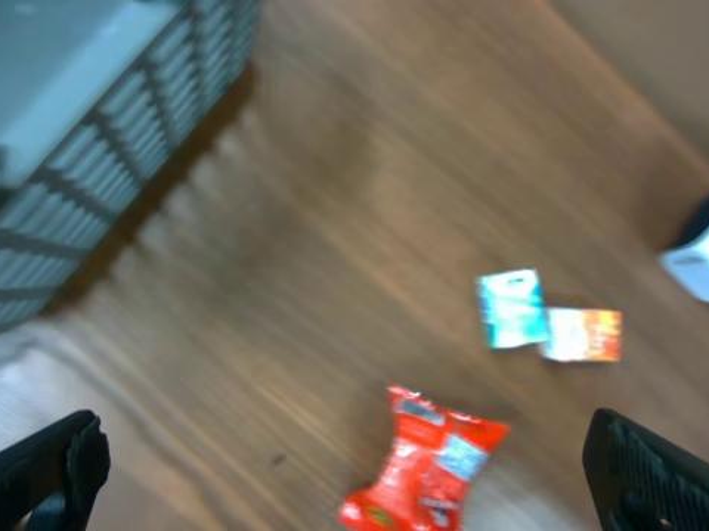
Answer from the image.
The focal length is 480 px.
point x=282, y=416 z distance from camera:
439 mm
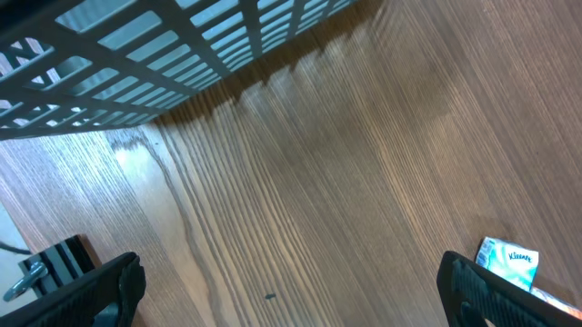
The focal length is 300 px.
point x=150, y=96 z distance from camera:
226 mm
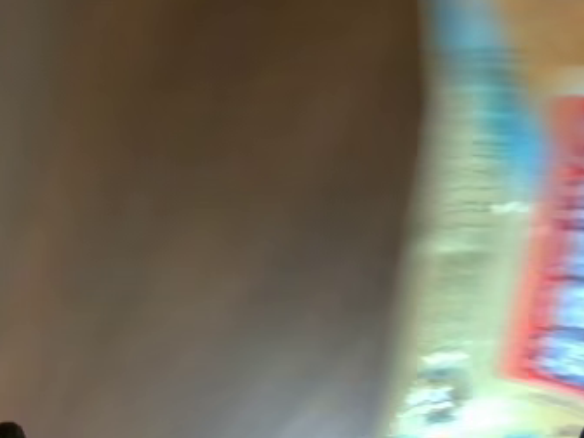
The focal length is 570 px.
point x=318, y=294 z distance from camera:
257 mm
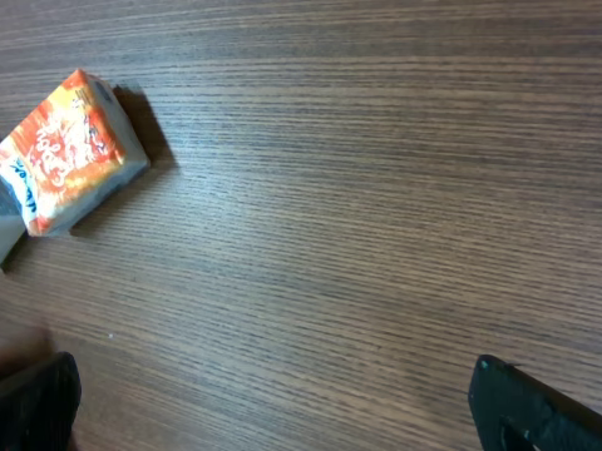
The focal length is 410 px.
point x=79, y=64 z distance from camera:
214 mm
